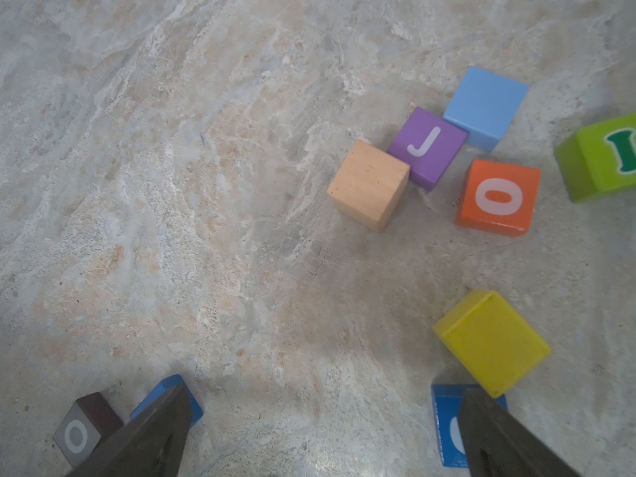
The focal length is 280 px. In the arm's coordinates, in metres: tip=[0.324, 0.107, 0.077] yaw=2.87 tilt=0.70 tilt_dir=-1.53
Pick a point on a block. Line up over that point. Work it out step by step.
Block: at (484, 332)
Going straight down, the gripper lands at: (352, 361)
Error right in the picture ≈ 0.060 m
Error up in the picture ≈ 0.019 m
Picture right, in the arm's axes = (cos(yaw), sin(yaw)) = (cos(2.87), sin(2.87)) = (-0.963, 0.268)
Picture up, in the arm's axes = (-sin(yaw), cos(yaw)) = (-0.268, -0.963)
Move = error right × picture right + error up × picture up = 0.060 × (-0.963, 0.268) + 0.019 × (-0.268, -0.963) = (-0.063, -0.002) m
New position = tip + move = (0.324, 0.107) + (-0.063, -0.002) = (0.261, 0.105) m
Distance to move = √((-0.063)² + (-0.002)²) = 0.063 m
Lined up before moving (within 0.02 m)? 0.063 ≥ 0.02, so no
